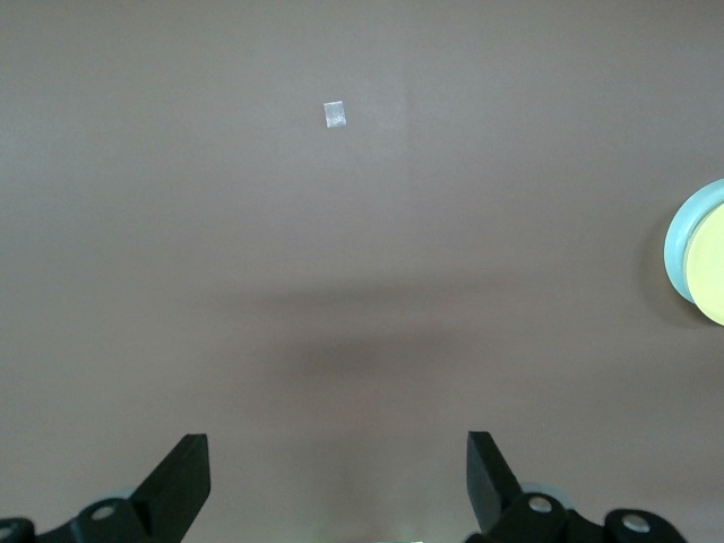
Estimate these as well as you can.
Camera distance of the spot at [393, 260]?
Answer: roughly 59.1cm
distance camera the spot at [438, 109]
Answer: roughly 55.2cm
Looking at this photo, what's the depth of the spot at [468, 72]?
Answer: roughly 54.3cm
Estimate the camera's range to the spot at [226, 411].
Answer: roughly 63.7cm
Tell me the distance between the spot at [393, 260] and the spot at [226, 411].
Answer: roughly 32.7cm
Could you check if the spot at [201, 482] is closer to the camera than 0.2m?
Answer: yep
